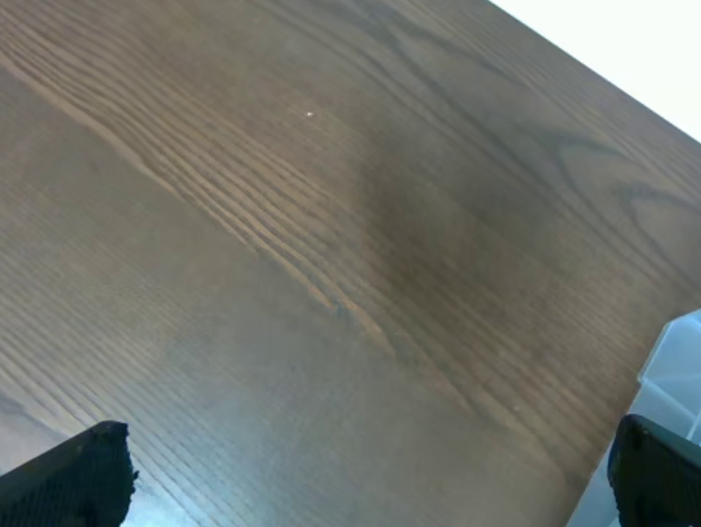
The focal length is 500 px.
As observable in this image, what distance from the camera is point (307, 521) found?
357 mm

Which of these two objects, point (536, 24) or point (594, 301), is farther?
point (536, 24)

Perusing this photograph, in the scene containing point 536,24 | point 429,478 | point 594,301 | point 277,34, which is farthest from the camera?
point 536,24

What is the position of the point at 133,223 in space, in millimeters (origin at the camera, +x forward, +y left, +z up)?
(404, 173, 31)

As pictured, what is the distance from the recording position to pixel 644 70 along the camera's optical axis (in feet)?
1.543

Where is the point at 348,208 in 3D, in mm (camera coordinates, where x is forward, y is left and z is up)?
(429, 1, 47)

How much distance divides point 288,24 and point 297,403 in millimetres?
346

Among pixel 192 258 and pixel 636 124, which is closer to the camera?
pixel 192 258

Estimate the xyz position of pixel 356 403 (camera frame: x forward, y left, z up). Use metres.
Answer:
(0.384, -0.005, -0.107)

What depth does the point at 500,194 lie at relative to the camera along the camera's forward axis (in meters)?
0.450

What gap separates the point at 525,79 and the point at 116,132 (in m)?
0.380

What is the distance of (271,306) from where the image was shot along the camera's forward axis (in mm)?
398

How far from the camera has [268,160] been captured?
1.422 ft

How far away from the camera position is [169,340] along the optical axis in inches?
15.01

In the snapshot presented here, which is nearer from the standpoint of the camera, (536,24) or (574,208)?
(574,208)

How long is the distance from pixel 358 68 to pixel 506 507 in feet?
1.295

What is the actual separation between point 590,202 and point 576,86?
0.124 m

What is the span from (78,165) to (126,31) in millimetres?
136

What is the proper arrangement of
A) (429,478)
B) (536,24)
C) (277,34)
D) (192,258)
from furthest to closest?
(536,24) → (277,34) → (192,258) → (429,478)

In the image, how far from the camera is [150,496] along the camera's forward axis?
35.0 centimetres

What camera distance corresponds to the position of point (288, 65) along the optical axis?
463mm

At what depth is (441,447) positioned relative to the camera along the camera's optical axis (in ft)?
1.255

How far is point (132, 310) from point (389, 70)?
12.23 inches
